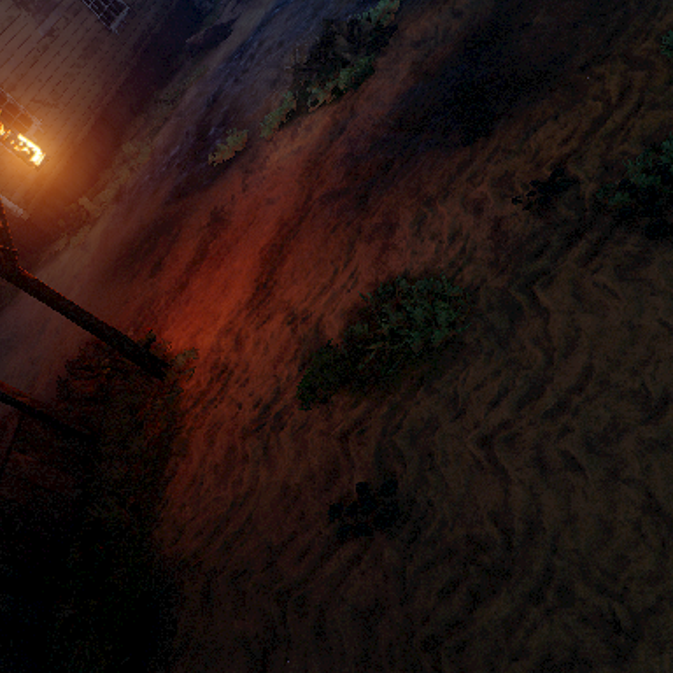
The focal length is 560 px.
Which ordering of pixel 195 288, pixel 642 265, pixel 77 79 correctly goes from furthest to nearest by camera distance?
1. pixel 77 79
2. pixel 195 288
3. pixel 642 265

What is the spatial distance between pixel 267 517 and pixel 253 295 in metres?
3.40

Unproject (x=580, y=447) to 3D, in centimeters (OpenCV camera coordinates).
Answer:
(156, 71, 335)

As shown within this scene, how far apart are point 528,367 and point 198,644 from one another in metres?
3.45

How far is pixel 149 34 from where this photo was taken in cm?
2072

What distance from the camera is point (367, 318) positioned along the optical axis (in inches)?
223

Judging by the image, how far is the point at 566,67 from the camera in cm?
602

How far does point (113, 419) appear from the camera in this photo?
783 cm

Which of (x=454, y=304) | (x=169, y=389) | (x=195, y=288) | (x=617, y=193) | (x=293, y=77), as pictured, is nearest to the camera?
(x=617, y=193)

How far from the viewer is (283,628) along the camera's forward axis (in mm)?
4014

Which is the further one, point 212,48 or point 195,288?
point 212,48

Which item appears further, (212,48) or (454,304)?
(212,48)

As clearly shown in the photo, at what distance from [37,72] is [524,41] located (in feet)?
48.8

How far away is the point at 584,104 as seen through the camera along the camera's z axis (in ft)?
17.9

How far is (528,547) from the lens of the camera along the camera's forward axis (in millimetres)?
3190

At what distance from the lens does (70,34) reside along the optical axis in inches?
724

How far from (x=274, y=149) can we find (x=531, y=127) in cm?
539

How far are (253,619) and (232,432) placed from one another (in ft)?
7.05

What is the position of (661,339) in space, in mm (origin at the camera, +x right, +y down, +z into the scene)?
(2121, 17, 3456)

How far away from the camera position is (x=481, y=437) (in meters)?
3.90

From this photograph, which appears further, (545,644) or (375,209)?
(375,209)

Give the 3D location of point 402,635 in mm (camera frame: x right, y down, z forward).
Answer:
(420, 1922, 3365)

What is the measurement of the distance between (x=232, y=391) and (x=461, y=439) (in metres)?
3.18
